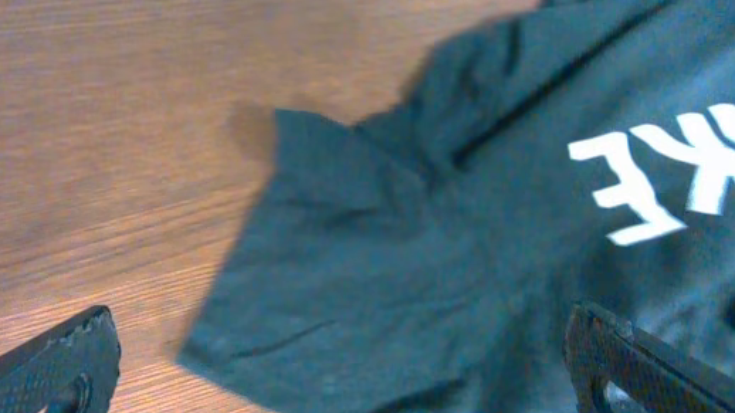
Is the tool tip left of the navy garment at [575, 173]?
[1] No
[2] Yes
[2] Yes
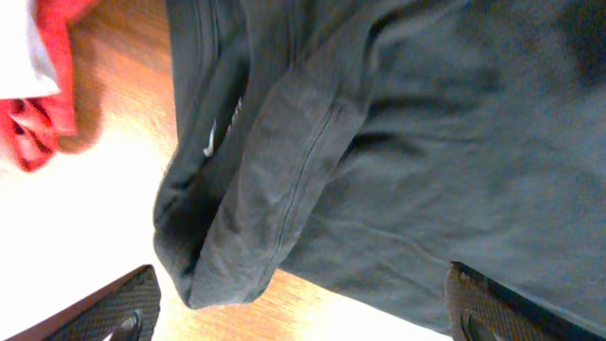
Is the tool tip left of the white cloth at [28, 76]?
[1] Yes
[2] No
[2] No
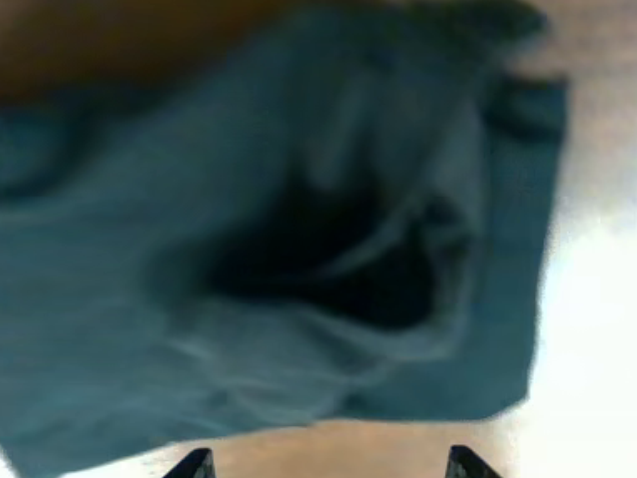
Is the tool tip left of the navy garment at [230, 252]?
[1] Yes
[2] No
[2] No
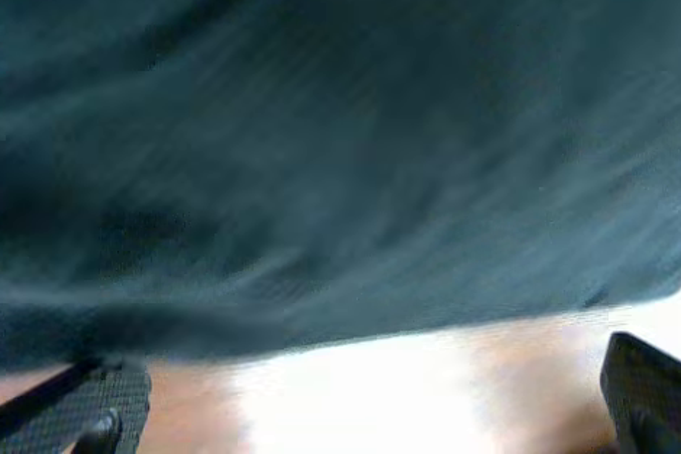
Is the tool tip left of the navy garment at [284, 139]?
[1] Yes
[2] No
[2] No
